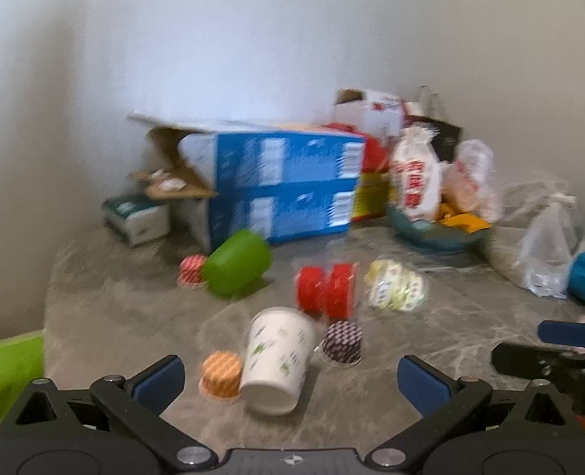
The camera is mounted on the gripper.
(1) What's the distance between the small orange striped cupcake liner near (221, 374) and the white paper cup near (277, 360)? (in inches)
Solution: Approx. 2.2 inches
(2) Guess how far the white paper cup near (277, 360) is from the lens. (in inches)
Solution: Approx. 10.2 inches
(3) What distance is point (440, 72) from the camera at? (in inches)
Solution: Approx. 36.6 inches
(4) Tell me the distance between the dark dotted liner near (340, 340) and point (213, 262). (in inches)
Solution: Approx. 7.5 inches
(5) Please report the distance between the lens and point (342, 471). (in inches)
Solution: Approx. 2.0 inches
